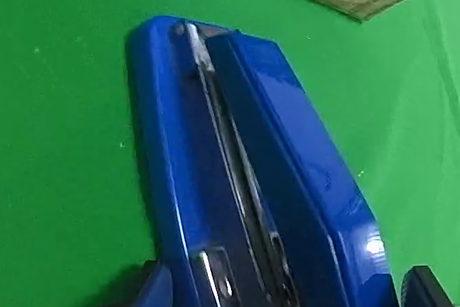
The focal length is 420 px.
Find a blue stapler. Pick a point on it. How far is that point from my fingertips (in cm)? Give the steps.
Where the fingertips would meet: at (283, 264), depth ≈ 13.1 cm
Blue stapler: at (269, 235), depth ≈ 12.6 cm
Ahead = object depth - fingertip depth = 12.6 - 13.1 = -0.5 cm
Right of the fingertips ≈ -0.4 cm
Down from the fingertips ≈ -1.0 cm
Straight-line distance = √(ahead² + right² + down²) = √((-0.5)² + (-0.4)² + (-1.0)²) = 1.2 cm
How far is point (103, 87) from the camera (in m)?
0.131
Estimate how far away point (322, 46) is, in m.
0.237
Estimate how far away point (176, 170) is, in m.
0.128
